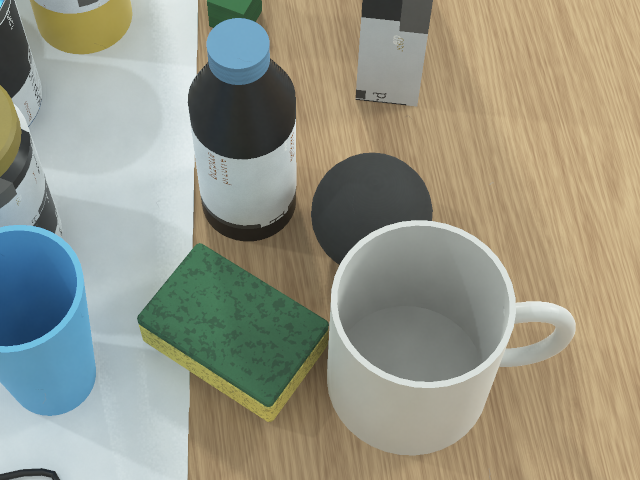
(1) How far into the scene is the ball located at 365,200, counting from the camera?
Options: 346 millimeters | 651 millimeters | 1225 millimeters
Solution: 651 millimeters
(2) At what distance from the camera does the cup located at 35,310 appear?
Options: 171 millimeters | 333 millimeters | 648 millimeters | 1264 millimeters
Solution: 648 millimeters
(3) Where along the depth axis is the sponge located at 234,331, counting from the camera?
Options: 1038 millimeters | 651 millimeters
Solution: 651 millimeters
(4) How far is the ball located at 365,200 to the bottle located at 244,134?
Options: 77 millimeters | 111 millimeters | 53 millimeters
Solution: 77 millimeters
